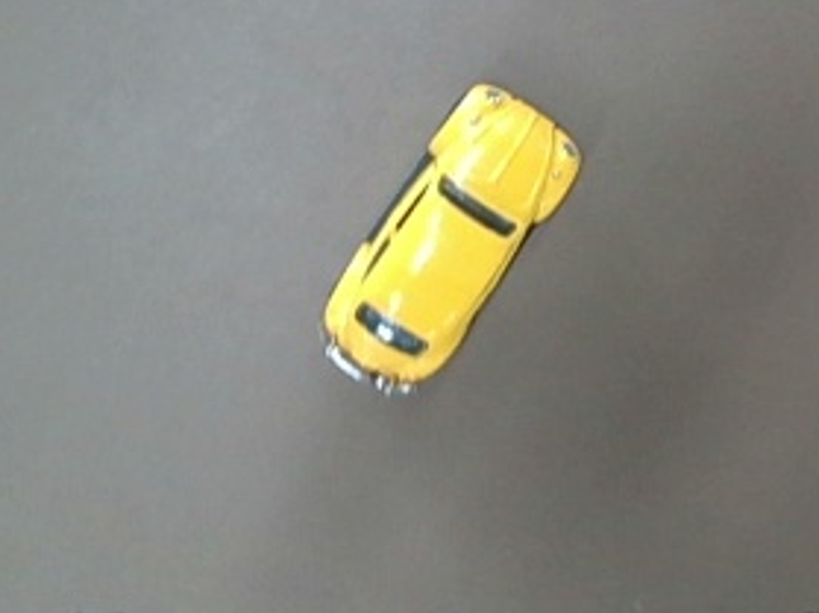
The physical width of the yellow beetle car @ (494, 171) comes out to 5 centimeters.
